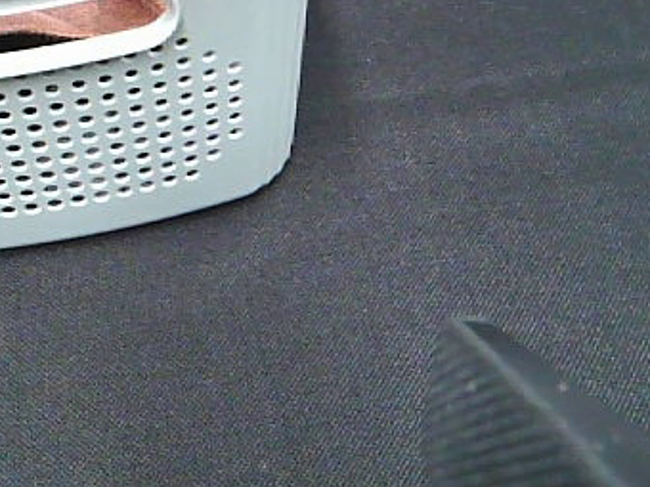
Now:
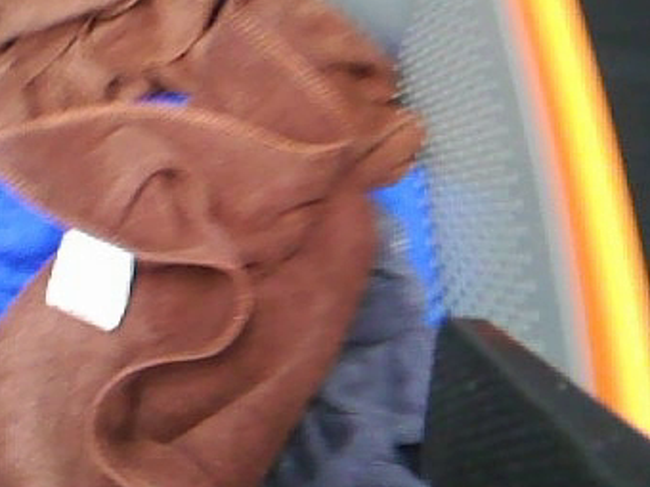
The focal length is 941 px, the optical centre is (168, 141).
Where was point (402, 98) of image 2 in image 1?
out of view
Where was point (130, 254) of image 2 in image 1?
out of view
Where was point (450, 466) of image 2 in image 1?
on the gripper
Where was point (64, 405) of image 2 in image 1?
out of view
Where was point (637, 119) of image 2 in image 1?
out of view
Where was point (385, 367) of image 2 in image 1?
out of view
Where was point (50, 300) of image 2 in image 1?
out of view
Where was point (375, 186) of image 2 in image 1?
out of view
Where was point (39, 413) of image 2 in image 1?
out of view
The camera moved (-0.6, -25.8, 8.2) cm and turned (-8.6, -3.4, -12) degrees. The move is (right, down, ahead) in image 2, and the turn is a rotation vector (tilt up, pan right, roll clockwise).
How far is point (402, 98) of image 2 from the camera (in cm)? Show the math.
In image 1: out of view, so can't triangulate
Estimated depth ≈ 45.9 cm
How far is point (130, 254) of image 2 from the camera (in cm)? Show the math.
In image 1: out of view, so can't triangulate
Estimated depth ≈ 33.9 cm
